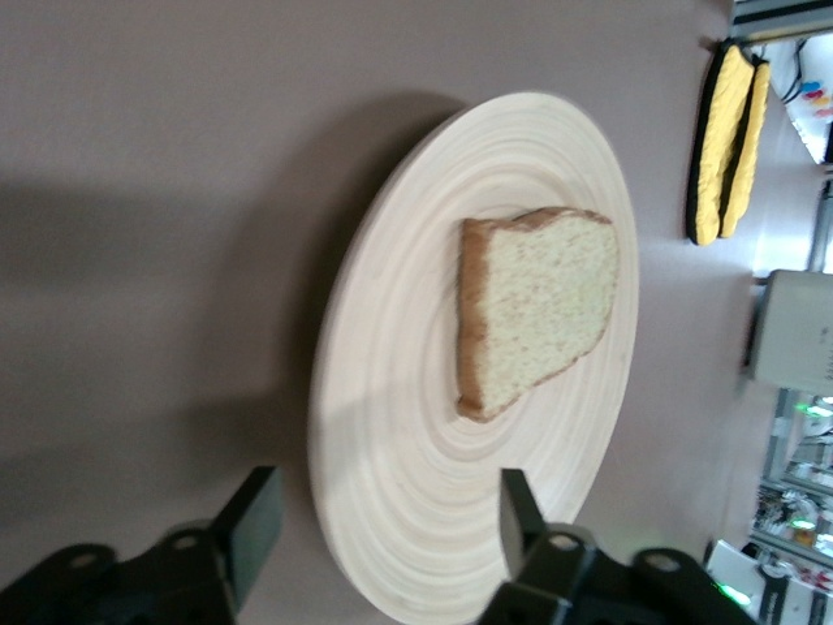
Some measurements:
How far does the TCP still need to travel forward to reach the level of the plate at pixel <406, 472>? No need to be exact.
0.09 m

